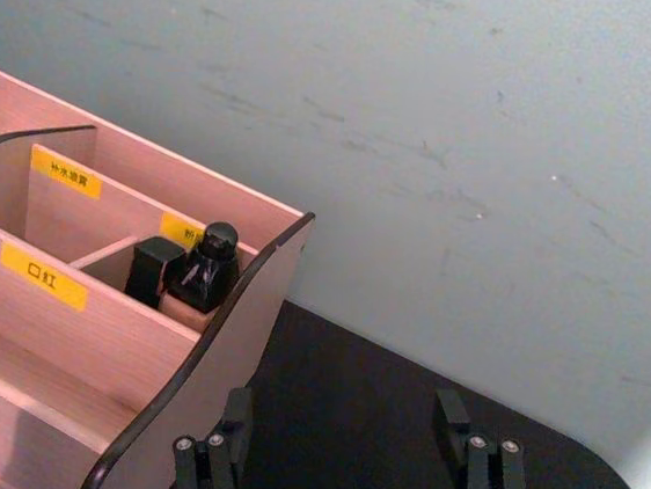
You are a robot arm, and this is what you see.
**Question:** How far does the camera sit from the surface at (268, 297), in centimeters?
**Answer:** ~26.9 centimeters

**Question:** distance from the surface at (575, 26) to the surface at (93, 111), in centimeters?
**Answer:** ~43.0 centimeters

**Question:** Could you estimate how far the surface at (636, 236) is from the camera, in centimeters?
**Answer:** ~36.0 centimeters

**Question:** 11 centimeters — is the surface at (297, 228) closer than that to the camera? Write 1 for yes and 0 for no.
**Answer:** 0

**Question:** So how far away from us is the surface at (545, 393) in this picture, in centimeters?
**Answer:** ~41.9 centimeters

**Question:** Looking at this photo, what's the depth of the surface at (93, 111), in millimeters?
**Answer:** ~456 millimeters

